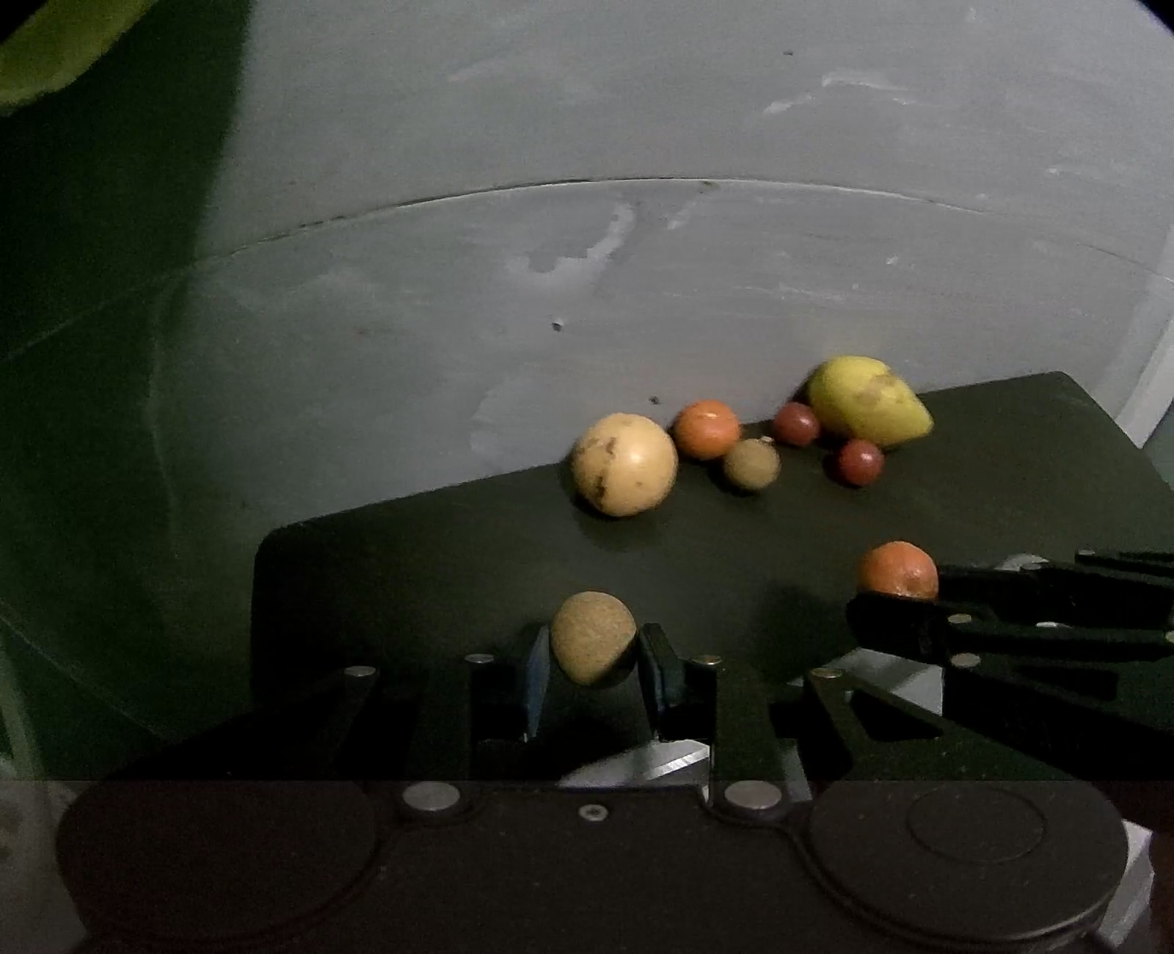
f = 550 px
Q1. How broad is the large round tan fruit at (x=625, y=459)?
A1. The physical width of the large round tan fruit at (x=625, y=459) comes out to 4.5cm.

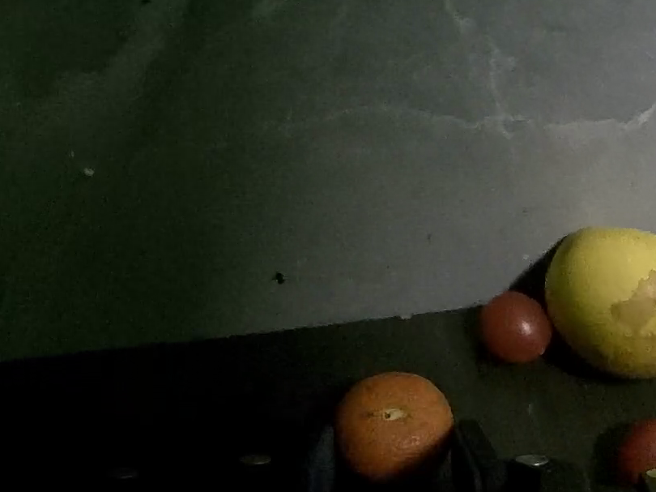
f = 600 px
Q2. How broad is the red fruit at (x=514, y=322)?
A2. The physical width of the red fruit at (x=514, y=322) comes out to 2.3cm.

